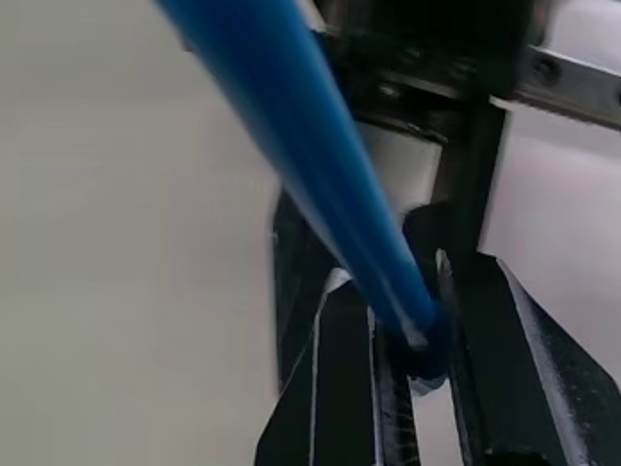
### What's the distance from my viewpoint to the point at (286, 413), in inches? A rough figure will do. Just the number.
3

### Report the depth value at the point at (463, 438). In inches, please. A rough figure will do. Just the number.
3

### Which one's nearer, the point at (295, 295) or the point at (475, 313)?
point at (475, 313)

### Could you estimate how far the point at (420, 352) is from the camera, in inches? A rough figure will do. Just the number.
3

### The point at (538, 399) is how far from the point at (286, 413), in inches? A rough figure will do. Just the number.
1

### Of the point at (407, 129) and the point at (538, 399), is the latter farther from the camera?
Nope

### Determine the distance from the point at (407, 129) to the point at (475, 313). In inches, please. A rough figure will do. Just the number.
3

